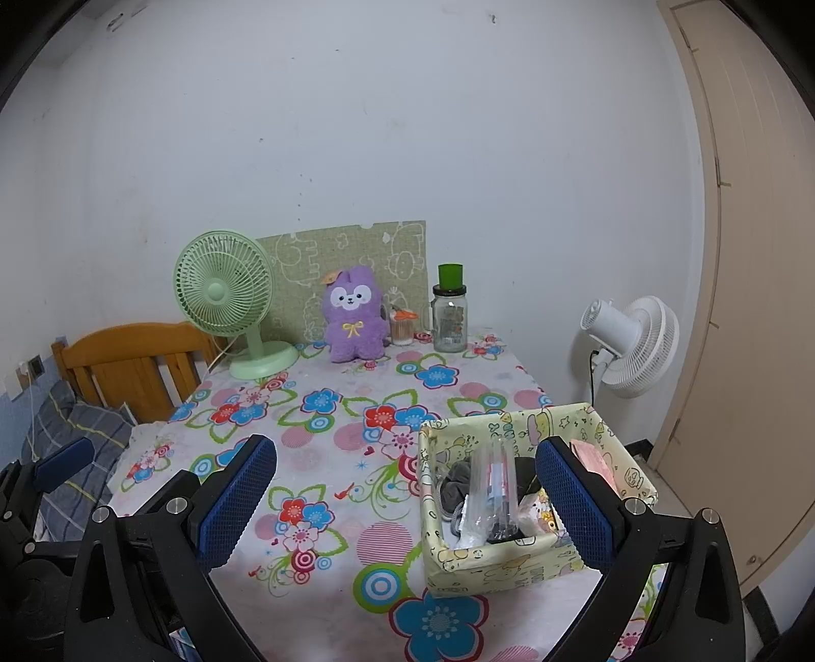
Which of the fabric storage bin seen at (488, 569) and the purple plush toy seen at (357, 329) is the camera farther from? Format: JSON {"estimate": "purple plush toy"}
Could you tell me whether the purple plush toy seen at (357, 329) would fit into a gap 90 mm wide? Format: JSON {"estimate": false}
